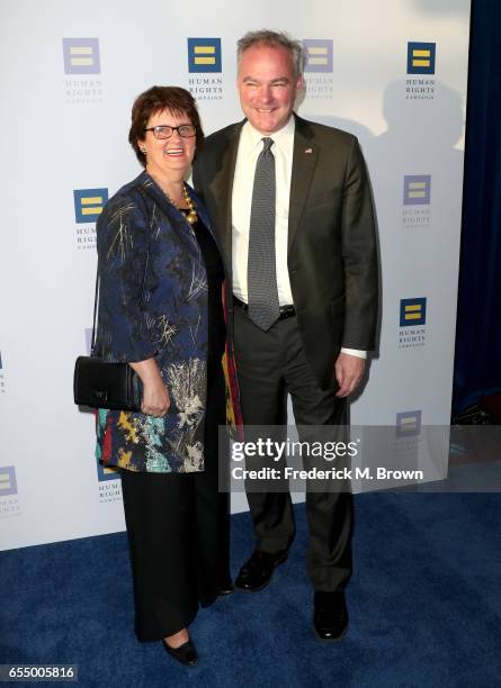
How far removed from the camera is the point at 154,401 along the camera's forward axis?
2.02 meters

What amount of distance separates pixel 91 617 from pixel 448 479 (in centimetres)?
213

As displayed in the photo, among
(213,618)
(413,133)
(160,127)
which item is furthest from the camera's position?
(413,133)

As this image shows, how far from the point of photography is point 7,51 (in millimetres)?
2580

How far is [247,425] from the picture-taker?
103 inches

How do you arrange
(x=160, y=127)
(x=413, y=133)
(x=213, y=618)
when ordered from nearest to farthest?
(x=160, y=127), (x=213, y=618), (x=413, y=133)

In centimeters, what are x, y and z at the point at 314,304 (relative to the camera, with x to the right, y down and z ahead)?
(24, -15, 233)

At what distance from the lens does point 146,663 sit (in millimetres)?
2311

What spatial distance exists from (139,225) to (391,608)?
184cm

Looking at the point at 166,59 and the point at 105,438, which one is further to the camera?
the point at 166,59

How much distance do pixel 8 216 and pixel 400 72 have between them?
1951 mm

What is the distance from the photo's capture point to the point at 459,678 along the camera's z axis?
221cm

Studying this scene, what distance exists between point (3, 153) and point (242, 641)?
2.22 metres

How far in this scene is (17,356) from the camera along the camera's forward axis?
2900 millimetres

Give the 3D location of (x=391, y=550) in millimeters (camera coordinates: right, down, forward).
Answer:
(668, 981, 2977)

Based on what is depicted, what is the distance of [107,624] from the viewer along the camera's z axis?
252 centimetres

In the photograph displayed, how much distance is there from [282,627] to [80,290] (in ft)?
5.60

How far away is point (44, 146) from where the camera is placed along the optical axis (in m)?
2.70

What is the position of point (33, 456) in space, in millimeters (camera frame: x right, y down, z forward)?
(-1053, 548, 3037)

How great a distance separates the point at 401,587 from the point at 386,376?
113cm

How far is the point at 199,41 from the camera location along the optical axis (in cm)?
276

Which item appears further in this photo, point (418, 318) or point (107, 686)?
point (418, 318)

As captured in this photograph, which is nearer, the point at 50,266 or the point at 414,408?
the point at 50,266
